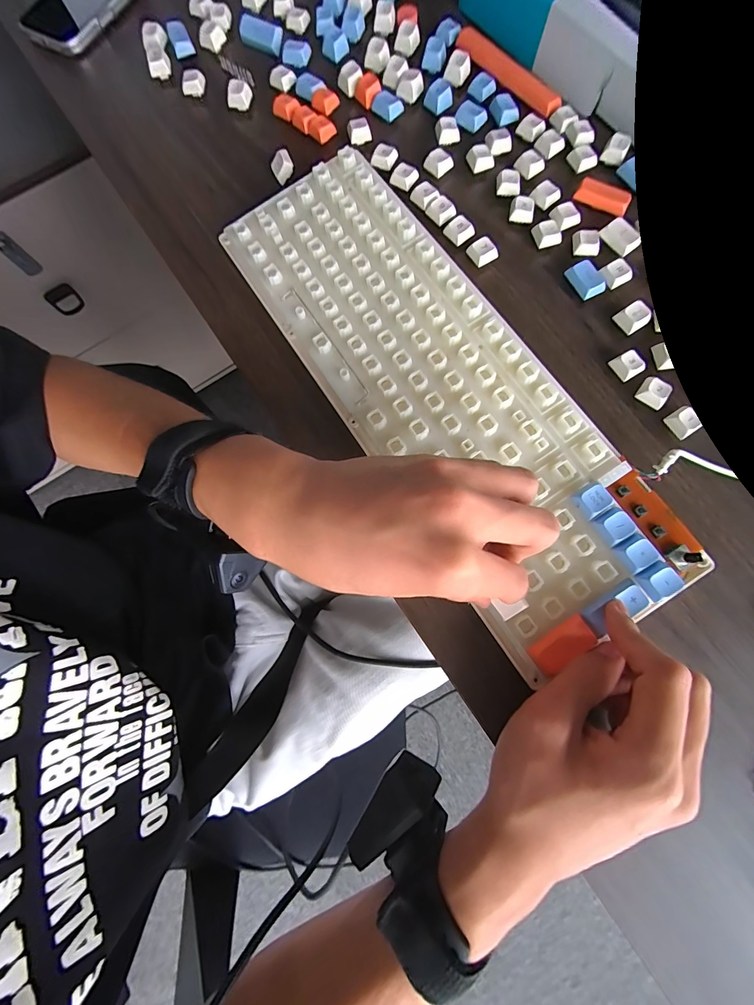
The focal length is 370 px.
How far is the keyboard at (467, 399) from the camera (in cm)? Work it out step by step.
Opposite edges: (319, 163), (636, 619)
Physical size ≈ 37.8 cm
Size in the image = √((636 - 319)² + (619 - 163)²) = 555 px
Distance = focal length · physical size / size in the image = 370 · 37.8 / 555 = 25.2 cm
